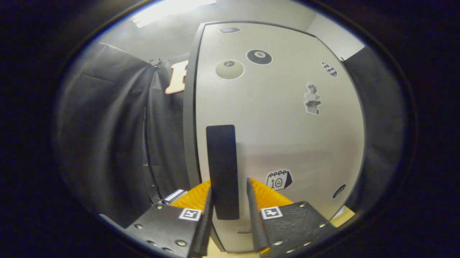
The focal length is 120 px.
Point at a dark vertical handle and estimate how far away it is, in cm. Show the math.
Location: (222, 168)
Edge pixels: (209, 173), (237, 171)
Span in the image = √((237 - 209)² + (173 - 171)²) = 28 px
Physical span ≈ 2.6 cm
Distance = focal length · physical span / span in the image = 120 · 2.6 / 28 = 11.1 cm
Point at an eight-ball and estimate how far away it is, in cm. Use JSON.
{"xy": [259, 57], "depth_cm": 13.9}
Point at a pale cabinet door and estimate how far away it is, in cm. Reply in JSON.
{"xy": [287, 136], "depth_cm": 13.6}
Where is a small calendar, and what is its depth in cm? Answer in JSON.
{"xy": [279, 179], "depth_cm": 13.4}
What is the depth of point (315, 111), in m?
0.14
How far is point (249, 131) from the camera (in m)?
0.14
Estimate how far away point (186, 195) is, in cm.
8.7
